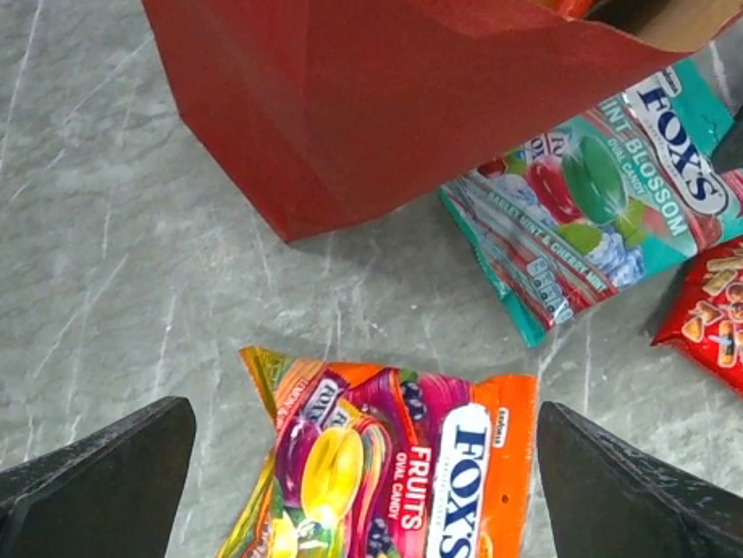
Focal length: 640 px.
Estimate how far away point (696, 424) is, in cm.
38.3
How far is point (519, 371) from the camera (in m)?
0.386
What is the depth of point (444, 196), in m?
0.390
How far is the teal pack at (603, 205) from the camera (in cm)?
37.5
